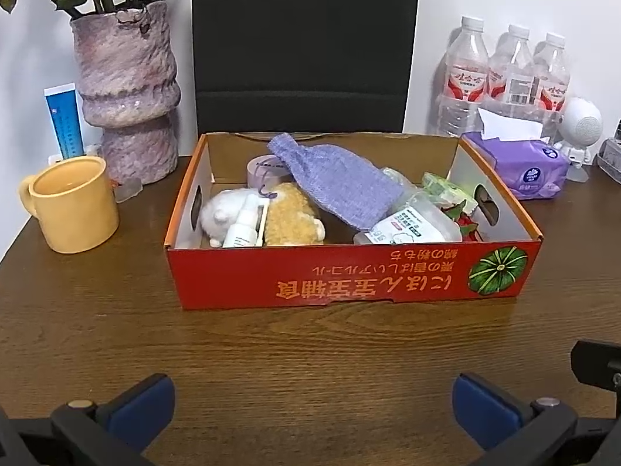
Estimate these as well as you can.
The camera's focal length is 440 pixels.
Based on real dimensions, which is larger, the black paper bag seen at (304,26) or the purple knitted cloth seen at (342,182)?
[1] the purple knitted cloth
[2] the black paper bag
-> 2
When the black paper bag seen at (304,26) is moved to the yellow mug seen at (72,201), does it go right or left in the photo?
[1] left
[2] right
-> 1
which way does the red cardboard box seen at (339,270) need to move to get to the yellow mug? left or right?
[1] left
[2] right
-> 1
is the purple knitted cloth seen at (342,182) left or right of the yellow mug in this picture?
[1] right
[2] left
-> 1
Hey, how would you shift the plush toy seen at (294,222) so it ends up where the red cardboard box seen at (339,270) is? Use the camera's left/right, up/down and forward/back.
[1] 38 mm left / 42 mm down / 35 mm back
[2] 38 mm right / 42 mm up / 35 mm back
[3] 38 mm right / 42 mm down / 35 mm back
[4] 38 mm left / 42 mm up / 35 mm back
-> 3
To get to the purple knitted cloth seen at (342,182), does the red cardboard box seen at (339,270) need to travel up or down in the frame?
[1] down
[2] up
-> 2
Does the plush toy need to move down or up in the image so that it reaches the black paper bag seen at (304,26)?
[1] up
[2] down
-> 1
On the screen, which way vertically is the black paper bag seen at (304,26) from the yellow mug? Up or down?
[1] down
[2] up
-> 2
